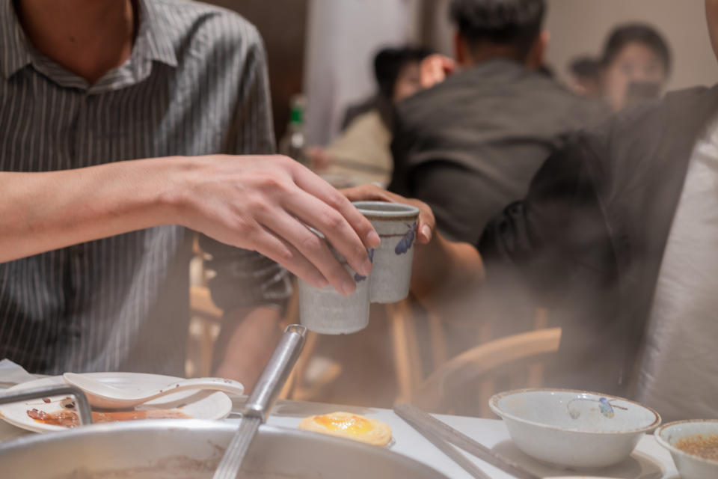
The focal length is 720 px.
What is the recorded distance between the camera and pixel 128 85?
1.24 metres

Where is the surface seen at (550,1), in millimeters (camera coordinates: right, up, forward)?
(1271, 1578, 4754)

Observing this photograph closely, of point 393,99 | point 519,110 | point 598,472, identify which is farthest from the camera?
point 393,99

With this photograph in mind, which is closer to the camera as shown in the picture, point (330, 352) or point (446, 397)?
point (446, 397)

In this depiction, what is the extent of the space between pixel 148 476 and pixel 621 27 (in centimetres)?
424

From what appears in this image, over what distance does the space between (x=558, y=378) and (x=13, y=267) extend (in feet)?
3.15

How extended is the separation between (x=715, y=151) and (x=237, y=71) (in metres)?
0.84

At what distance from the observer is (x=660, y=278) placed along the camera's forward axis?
113 centimetres

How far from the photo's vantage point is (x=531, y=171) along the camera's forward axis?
196 cm

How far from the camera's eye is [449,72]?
229cm

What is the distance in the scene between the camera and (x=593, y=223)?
1268 millimetres

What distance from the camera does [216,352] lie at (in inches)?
53.3

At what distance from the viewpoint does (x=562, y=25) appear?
4703 millimetres

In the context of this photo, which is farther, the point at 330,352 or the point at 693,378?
the point at 330,352

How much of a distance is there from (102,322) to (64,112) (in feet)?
1.21

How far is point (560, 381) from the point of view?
1.28m

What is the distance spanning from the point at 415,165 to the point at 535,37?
61cm

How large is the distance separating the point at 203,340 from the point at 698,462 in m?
1.80

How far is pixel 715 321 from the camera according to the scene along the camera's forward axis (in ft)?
3.49

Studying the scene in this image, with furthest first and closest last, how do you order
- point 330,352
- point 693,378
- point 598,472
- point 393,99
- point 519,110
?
point 393,99 > point 330,352 > point 519,110 > point 693,378 > point 598,472

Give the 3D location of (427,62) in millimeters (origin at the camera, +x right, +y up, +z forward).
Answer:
(225, 581, 2357)

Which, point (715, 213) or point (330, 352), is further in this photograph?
point (330, 352)

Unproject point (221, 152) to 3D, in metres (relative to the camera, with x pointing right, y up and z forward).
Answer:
(-0.26, 0.17, 1.38)
